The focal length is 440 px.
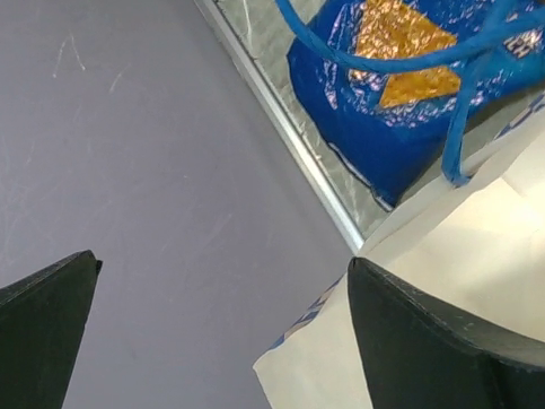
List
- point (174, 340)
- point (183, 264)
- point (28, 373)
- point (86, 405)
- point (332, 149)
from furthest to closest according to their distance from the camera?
point (332, 149) > point (183, 264) > point (174, 340) > point (86, 405) > point (28, 373)

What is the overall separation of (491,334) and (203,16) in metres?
0.50

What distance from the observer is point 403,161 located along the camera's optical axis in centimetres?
37.2

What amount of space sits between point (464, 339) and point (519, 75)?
0.30 meters

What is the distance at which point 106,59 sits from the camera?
339 mm

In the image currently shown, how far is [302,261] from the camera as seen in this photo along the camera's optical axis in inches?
16.39

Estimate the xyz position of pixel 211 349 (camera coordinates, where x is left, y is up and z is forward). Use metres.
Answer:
(0.039, -0.092, 0.277)

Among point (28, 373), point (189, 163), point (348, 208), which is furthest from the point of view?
point (348, 208)

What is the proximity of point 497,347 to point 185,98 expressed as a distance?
36.2 cm

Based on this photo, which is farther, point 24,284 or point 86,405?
point 86,405

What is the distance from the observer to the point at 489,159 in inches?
5.43

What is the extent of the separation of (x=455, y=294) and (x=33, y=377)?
0.13m

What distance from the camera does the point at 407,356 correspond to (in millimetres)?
101

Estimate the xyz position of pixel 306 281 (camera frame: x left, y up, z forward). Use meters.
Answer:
(-0.030, -0.070, 0.404)

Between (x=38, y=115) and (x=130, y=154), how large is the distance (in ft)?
0.21

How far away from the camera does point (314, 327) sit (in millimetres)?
168

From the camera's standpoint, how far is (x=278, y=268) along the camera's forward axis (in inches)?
14.92

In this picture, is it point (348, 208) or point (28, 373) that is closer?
point (28, 373)

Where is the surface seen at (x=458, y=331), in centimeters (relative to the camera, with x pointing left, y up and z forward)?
(-3.6, -2.5, 8.8)

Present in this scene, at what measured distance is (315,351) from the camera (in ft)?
0.56

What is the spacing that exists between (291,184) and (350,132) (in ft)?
0.37

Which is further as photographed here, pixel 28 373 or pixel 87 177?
pixel 87 177

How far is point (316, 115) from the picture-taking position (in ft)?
1.32
